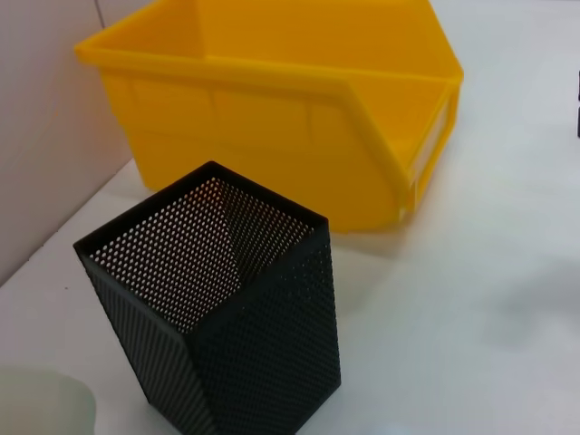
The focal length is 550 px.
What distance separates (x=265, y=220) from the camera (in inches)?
9.47

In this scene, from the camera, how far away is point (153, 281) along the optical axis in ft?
0.819

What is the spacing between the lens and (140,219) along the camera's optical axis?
0.766 feet

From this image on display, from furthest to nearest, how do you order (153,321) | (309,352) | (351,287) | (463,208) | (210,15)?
(210,15)
(463,208)
(351,287)
(309,352)
(153,321)

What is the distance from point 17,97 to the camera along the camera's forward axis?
35.4 cm

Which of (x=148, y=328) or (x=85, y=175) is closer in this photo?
(x=148, y=328)

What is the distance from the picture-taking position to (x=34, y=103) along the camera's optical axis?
0.367 metres

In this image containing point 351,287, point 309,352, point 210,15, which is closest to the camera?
point 309,352

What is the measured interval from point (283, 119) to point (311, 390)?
0.493ft

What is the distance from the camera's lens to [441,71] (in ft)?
1.279

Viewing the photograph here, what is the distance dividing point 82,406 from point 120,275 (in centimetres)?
5.4

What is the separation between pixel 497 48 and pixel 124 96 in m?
0.384

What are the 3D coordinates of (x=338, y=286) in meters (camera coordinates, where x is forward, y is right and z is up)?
(0.329, 0.032, -0.040)

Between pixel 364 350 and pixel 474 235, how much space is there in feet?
0.376

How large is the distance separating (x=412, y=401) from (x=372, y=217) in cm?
11.5

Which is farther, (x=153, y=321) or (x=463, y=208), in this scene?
(x=463, y=208)

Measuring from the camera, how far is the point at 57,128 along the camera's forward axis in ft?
1.274

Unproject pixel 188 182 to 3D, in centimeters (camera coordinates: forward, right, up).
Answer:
(24.4, -4.3, 1.7)

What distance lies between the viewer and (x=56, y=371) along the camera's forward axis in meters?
0.306

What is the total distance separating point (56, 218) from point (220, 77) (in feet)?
0.572

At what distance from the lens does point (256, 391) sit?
21.8 centimetres

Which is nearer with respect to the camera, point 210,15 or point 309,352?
point 309,352

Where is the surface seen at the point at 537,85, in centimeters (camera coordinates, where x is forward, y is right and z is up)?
(49.2, 22.4, 11.9)
